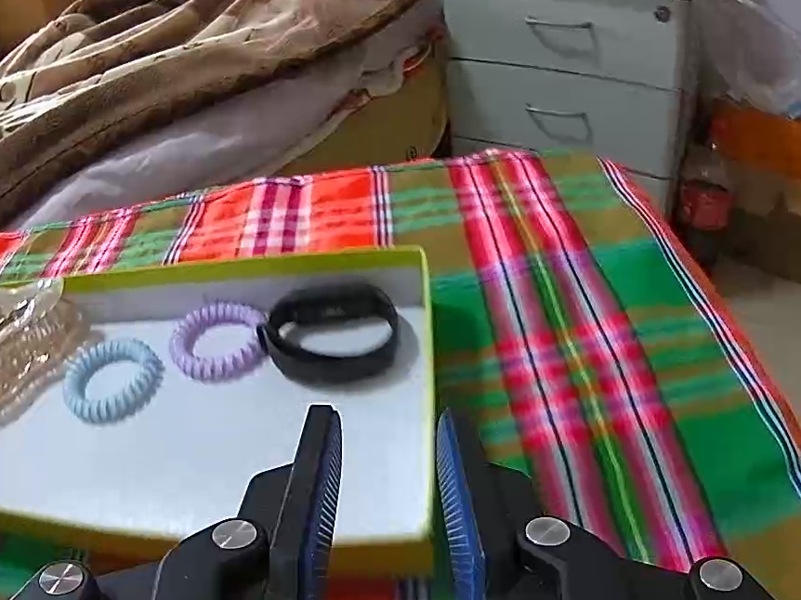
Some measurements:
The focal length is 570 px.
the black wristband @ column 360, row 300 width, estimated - 66 mm
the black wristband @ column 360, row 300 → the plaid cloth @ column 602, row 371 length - 119 mm
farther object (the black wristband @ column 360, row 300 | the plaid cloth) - the black wristband
